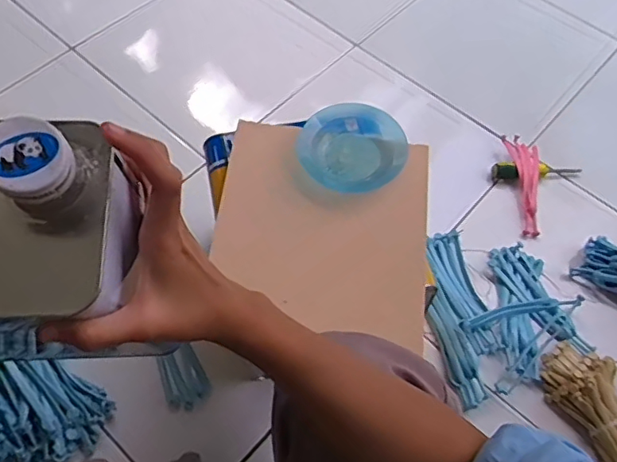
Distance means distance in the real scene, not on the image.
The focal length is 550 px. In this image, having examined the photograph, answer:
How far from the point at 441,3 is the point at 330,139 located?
0.82 metres

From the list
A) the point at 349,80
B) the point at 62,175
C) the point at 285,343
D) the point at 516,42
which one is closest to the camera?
the point at 62,175

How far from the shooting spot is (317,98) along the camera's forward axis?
1186 millimetres

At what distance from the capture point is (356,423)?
360 millimetres

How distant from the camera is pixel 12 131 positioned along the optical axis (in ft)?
0.86

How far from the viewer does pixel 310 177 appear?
625 millimetres

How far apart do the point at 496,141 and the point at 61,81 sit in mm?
805

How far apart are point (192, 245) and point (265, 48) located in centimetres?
100.0

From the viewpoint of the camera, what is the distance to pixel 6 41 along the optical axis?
1.15 meters

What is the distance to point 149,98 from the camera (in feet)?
5.06

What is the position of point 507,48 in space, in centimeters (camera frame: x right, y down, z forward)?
(46.3, -42.6, 125.4)

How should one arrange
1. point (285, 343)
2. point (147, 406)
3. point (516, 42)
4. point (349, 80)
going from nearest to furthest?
1. point (285, 343)
2. point (147, 406)
3. point (349, 80)
4. point (516, 42)

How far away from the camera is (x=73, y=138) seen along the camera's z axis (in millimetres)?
303

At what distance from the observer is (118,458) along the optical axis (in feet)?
2.39

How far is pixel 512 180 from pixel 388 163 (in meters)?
0.38

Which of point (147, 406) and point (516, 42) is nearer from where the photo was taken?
point (147, 406)

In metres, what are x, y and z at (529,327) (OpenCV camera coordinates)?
(0.326, 0.142, 0.792)

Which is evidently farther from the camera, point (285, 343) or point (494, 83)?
point (494, 83)

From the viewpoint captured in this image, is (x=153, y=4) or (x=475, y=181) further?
(x=153, y=4)

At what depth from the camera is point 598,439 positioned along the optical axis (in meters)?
0.69

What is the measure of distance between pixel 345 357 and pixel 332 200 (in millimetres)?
292

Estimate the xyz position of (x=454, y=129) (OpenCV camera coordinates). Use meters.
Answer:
(0.268, -0.186, 0.993)

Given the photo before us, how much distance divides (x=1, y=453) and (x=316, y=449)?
0.47 metres
